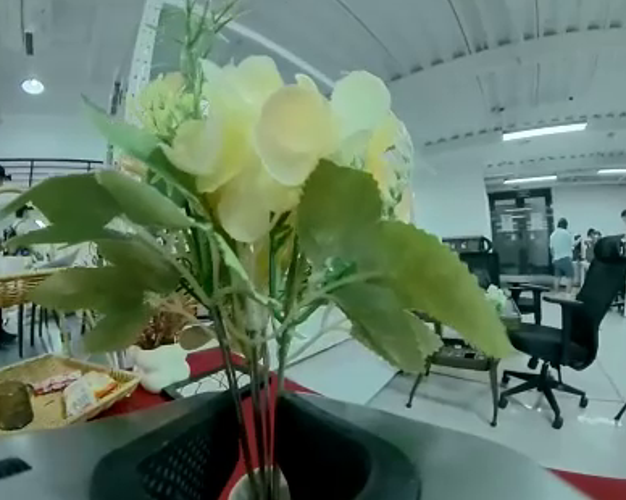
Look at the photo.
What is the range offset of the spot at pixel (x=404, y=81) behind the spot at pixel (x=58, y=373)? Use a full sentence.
The distance from the camera to the spot at pixel (x=404, y=81) exceeds that to the spot at pixel (x=58, y=373) by 227.5 cm.
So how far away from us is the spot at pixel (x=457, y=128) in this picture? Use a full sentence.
The distance between the lens and the spot at pixel (x=457, y=128) is 357.9 cm.
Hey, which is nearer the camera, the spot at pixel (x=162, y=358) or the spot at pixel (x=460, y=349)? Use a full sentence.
Of the spot at pixel (x=162, y=358) and the spot at pixel (x=460, y=349), nearest the camera position is the spot at pixel (x=162, y=358).
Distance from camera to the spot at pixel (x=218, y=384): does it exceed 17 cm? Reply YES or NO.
YES
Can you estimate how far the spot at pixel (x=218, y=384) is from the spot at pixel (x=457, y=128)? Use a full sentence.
In the real scene, the spot at pixel (x=457, y=128) and the spot at pixel (x=218, y=384) are separated by 461.8 cm, point to point.
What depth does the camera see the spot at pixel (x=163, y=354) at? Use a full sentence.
The range from the camera to the spot at pixel (x=163, y=354) is 32.7 cm.
